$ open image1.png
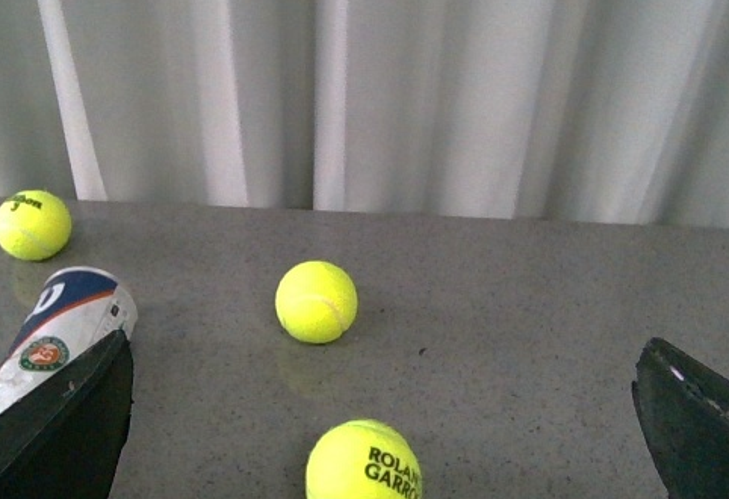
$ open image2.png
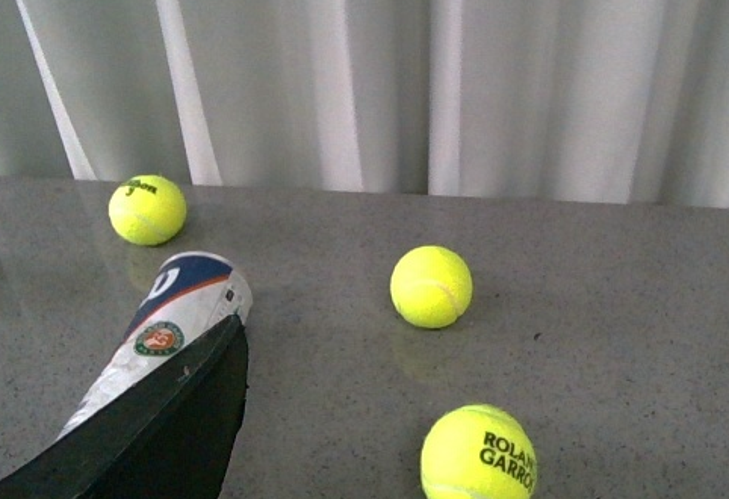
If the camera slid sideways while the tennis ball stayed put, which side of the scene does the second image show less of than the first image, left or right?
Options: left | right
right
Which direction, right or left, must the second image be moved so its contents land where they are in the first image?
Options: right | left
left
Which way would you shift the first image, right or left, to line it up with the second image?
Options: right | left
right
